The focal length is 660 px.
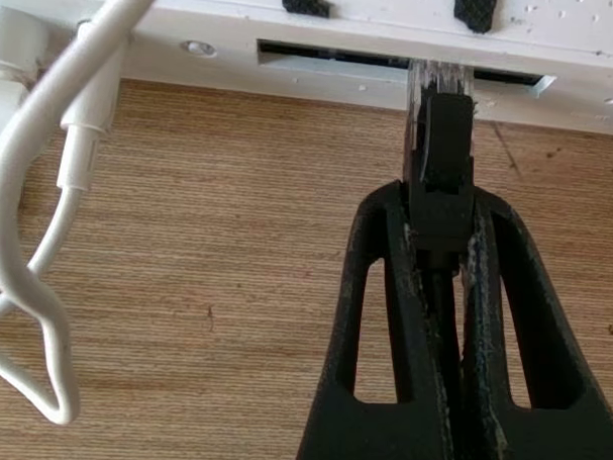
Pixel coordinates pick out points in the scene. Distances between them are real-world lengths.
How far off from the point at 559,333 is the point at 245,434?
75mm

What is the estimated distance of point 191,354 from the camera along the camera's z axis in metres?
0.143

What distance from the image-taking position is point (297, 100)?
0.503ft

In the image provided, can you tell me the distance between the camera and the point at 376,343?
0.478 ft

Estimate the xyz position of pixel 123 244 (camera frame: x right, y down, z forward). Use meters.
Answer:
(-0.039, 0.003, 0.147)

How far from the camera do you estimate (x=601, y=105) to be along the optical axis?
0.451 feet

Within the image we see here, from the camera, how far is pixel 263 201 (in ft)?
0.489

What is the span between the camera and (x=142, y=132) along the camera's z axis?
0.496 feet

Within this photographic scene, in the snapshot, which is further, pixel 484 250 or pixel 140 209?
pixel 140 209

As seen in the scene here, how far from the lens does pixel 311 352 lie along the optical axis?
14.3 cm

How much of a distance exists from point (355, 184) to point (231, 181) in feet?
0.091

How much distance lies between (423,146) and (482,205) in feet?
0.048

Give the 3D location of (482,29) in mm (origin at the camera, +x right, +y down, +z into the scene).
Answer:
(32, -36, 116)

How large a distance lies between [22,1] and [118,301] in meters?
0.061

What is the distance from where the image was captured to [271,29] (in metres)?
0.120

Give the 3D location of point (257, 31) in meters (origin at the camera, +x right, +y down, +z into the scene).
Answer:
(-0.009, -0.036, 0.122)

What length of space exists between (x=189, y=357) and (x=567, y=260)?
8.8 cm

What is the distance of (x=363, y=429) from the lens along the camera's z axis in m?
0.080

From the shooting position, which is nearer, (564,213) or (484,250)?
(484,250)

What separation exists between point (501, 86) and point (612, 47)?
0.081 ft
